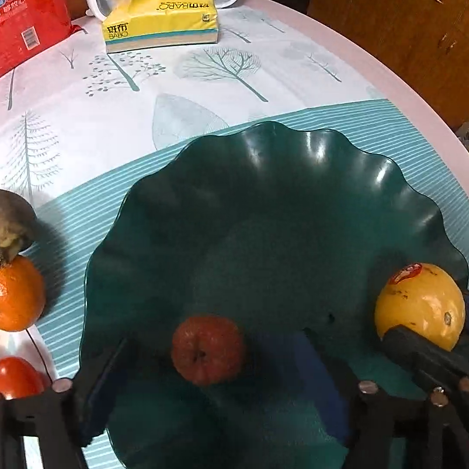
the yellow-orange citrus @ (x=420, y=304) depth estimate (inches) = 3.5
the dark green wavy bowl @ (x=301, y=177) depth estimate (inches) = 6.1
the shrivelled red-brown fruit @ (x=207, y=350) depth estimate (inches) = 4.1
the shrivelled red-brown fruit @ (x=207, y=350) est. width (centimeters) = 3.1
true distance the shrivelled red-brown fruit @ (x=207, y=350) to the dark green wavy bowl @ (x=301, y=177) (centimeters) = 11.8
